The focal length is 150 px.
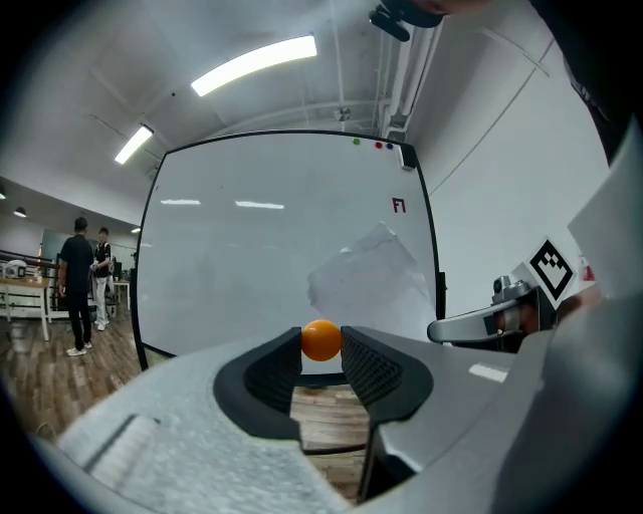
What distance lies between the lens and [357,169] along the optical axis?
20.19 inches

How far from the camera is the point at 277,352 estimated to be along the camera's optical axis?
0.070 meters

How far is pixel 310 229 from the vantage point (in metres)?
0.465

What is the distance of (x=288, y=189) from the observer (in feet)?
1.574

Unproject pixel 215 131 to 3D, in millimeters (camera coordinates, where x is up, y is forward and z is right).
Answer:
(2322, 1995, -1968)

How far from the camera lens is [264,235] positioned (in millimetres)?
451

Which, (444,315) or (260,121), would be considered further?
(260,121)

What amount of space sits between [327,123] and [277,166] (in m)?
2.034

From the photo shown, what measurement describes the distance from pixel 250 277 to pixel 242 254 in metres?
0.076

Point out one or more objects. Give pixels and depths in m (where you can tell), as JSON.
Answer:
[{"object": "ball", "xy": [322, 338], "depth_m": 0.098}, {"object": "paper", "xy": [367, 270]}]

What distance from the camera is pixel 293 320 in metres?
0.417

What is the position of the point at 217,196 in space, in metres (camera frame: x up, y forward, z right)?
(0.211, 0.458, -0.369)

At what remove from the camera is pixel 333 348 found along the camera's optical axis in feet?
0.320

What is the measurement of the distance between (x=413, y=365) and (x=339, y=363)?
468mm

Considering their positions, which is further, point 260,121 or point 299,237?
point 260,121

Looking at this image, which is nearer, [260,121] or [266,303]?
[266,303]

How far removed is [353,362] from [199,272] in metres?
0.539

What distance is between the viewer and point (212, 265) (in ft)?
1.397
